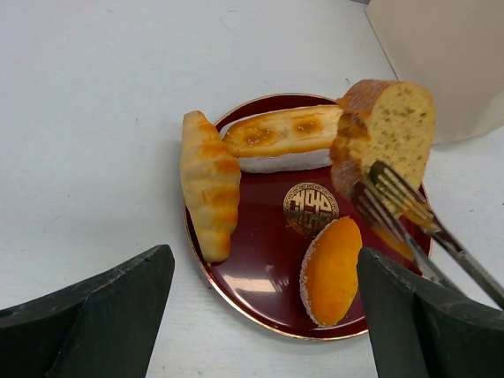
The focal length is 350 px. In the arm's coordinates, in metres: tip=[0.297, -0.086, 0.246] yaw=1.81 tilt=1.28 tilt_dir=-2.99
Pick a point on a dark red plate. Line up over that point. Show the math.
Dark red plate: at (256, 280)
Where the gripper would land: (211, 313)
Offset right in the picture ≈ 0.045 m
Offset up in the picture ≈ 0.036 m
Picture right, in the arm's axes = (cos(yaw), sin(yaw)) = (cos(1.81), sin(1.81)) = (-0.237, 0.972)
Picture up, in the arm's axes = (-sin(yaw), cos(yaw)) = (-0.972, -0.237)
Move = offset right × picture right + offset up × picture up = 0.045 × (-0.237, 0.972) + 0.036 × (-0.972, -0.237) = (-0.046, 0.035) m
New position = tip + move = (0.297, -0.086) + (-0.046, 0.035) = (0.251, -0.051) m
Length of the move = √((-0.046)² + 0.035²) = 0.058 m
Lined up before the move (within 0.02 m)? 0.058 ≥ 0.02, so no
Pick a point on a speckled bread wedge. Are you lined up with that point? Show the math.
Speckled bread wedge: at (387, 121)
Where the gripper would land: (211, 313)
Offset right in the picture ≈ 0.101 m
Offset up in the picture ≈ 0.119 m
Picture right, in the arm's axes = (cos(yaw), sin(yaw)) = (cos(1.81), sin(1.81)) = (-0.237, 0.972)
Picture up, in the arm's axes = (-sin(yaw), cos(yaw)) = (-0.972, -0.237)
Move = offset right × picture right + offset up × picture up = 0.101 × (-0.237, 0.972) + 0.119 × (-0.972, -0.237) = (-0.140, 0.070) m
New position = tip + move = (0.297, -0.086) + (-0.140, 0.070) = (0.157, -0.016) m
Length of the move = √((-0.140)² + 0.070²) = 0.157 m
Lined up (within 0.02 m)? 0.157 ≥ 0.02, so no
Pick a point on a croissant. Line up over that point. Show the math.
Croissant: at (210, 172)
Where the gripper would land: (211, 313)
Offset right in the picture ≈ -0.017 m
Offset up in the picture ≈ 0.117 m
Picture right, in the arm's axes = (cos(yaw), sin(yaw)) = (cos(1.81), sin(1.81)) = (-0.237, 0.972)
Picture up, in the arm's axes = (-sin(yaw), cos(yaw)) = (-0.972, -0.237)
Move = offset right × picture right + offset up × picture up = -0.017 × (-0.237, 0.972) + 0.117 × (-0.972, -0.237) = (-0.110, -0.044) m
New position = tip + move = (0.297, -0.086) + (-0.110, -0.044) = (0.187, -0.130) m
Length of the move = √((-0.110)² + (-0.044)²) = 0.118 m
Lined up before the move (within 0.02 m)? 0.118 ≥ 0.02, so no
